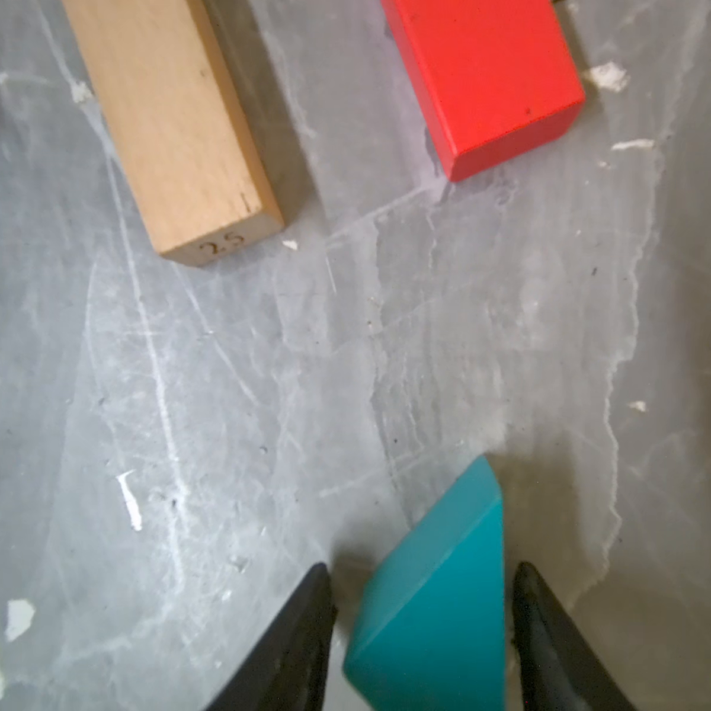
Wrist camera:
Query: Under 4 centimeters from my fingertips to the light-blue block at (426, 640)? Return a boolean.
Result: True
